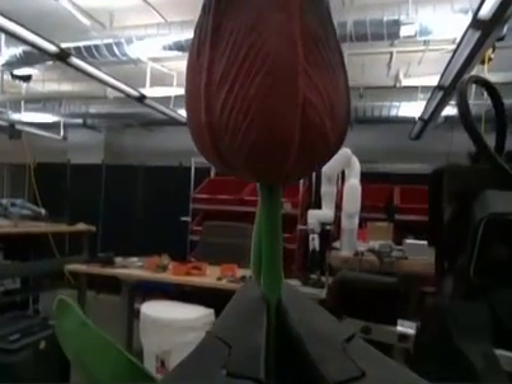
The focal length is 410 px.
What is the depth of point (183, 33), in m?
3.754
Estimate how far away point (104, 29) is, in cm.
388.5
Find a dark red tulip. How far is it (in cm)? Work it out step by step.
Location: (266, 88)
Endpoints: (186, 93), (348, 93)
Size in pixels = 348 - 186 = 162 px
Physical size ≈ 3.7 cm
Depth = focal length * physical size / size in pixels = 410 * 3.7 / 162 = 9.4 cm
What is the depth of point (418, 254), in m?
2.234
